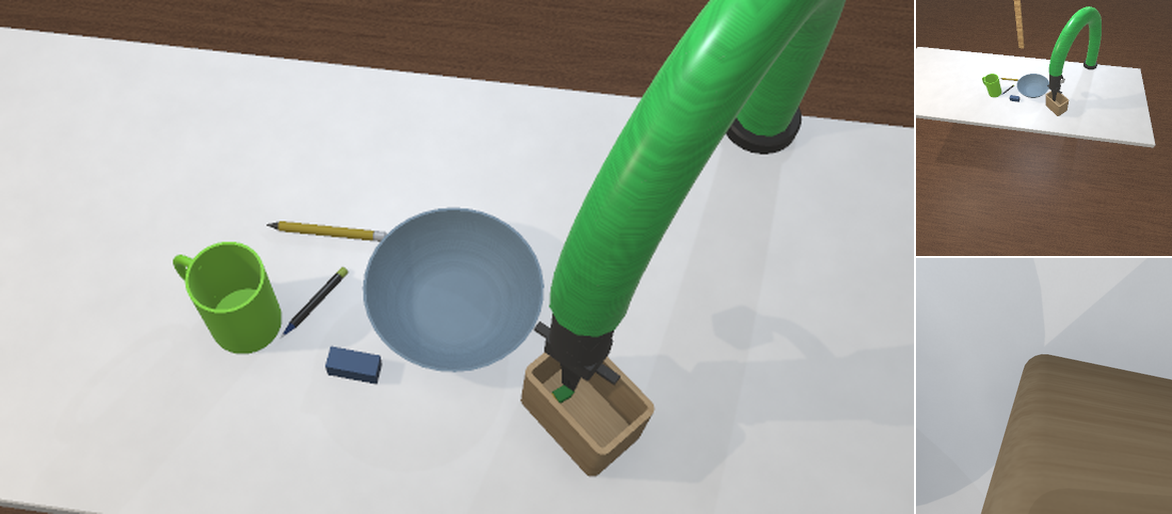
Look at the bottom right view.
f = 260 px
**Checking: how far is the spot at [1071, 355] from my camera right now in inches?**
4.3 in

**Tell me how far into the scene the bin seen at [1119, 481] sits, measured from the camera. Report lengths in inches.**
1.7 in

**Depth of the spot at [1083, 264] from the viewer in inches?**
3.7 in

